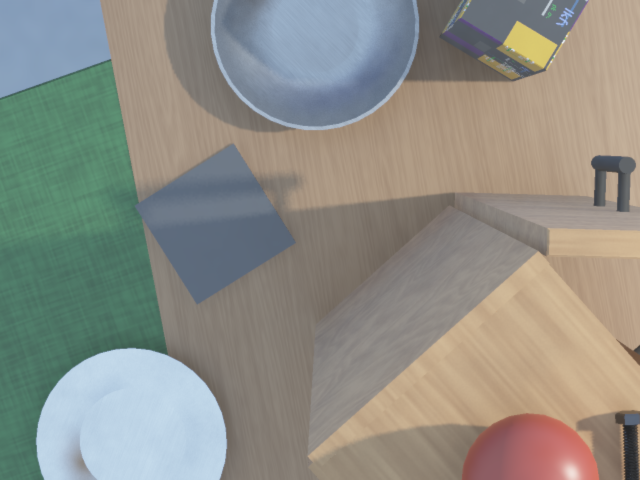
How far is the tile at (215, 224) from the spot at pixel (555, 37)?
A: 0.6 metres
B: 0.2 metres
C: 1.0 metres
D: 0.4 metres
D
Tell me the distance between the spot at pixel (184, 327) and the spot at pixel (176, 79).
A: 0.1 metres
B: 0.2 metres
B
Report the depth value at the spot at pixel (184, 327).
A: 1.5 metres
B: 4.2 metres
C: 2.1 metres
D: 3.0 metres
A
